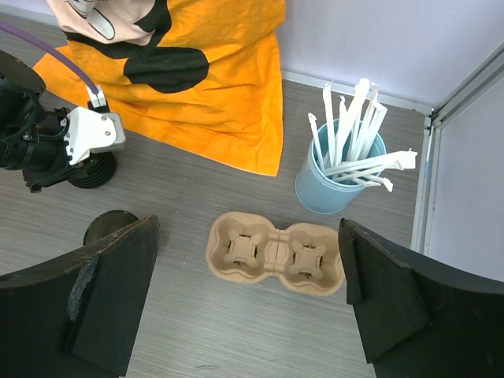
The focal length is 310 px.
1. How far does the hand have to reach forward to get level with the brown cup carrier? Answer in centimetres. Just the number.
16.7
